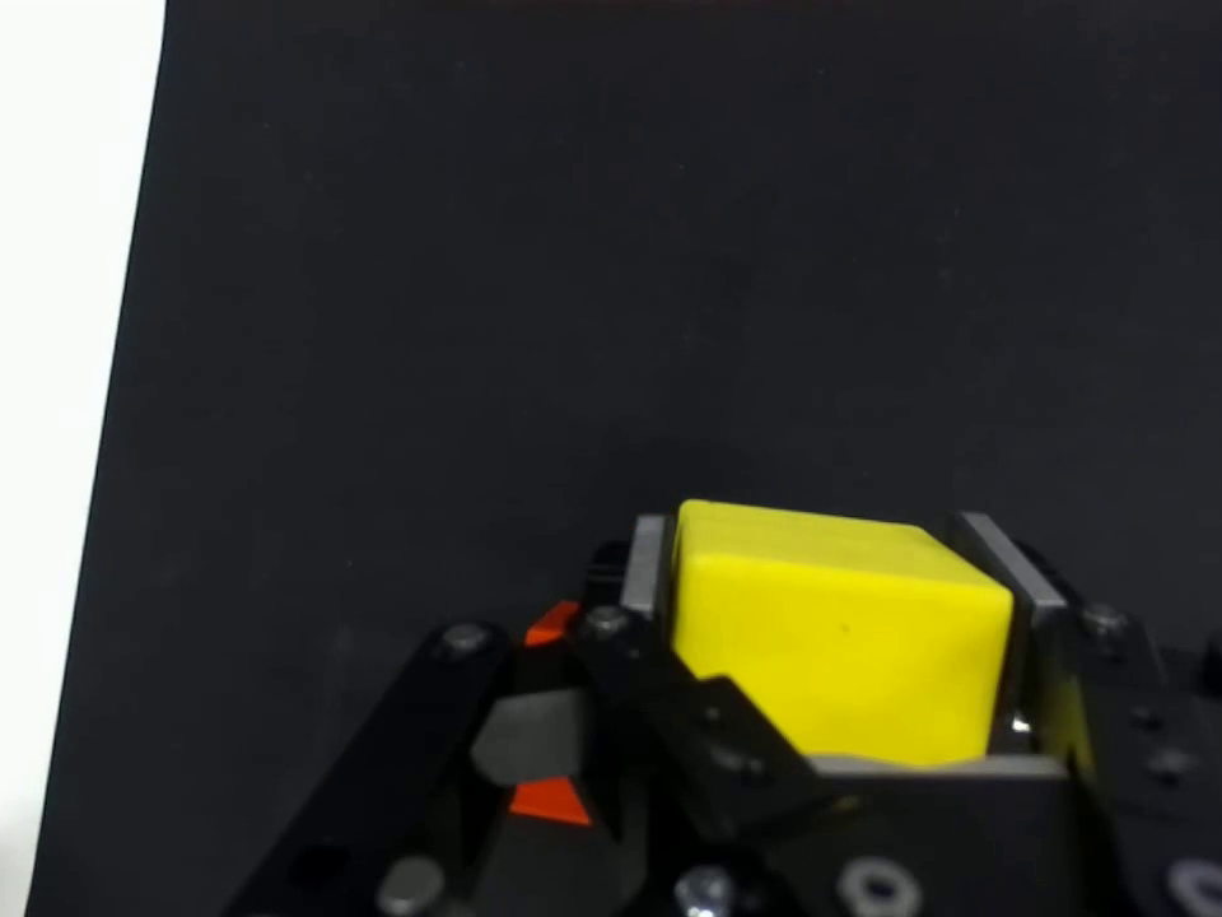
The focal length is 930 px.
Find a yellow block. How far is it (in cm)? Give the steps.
Location: (838, 613)
Endpoints: (676, 617), (1002, 656)
Size in pixels = √((1002 − 676)² + (656 − 617)²) = 328 px
Real size ≈ 4.9 cm
Distance from the camera = focal length × real size ÷ size in pixels = 930 × 4.9 ÷ 328 = 13.9 cm
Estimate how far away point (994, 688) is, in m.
0.141
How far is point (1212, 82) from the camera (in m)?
0.272
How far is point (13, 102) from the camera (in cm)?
30.9
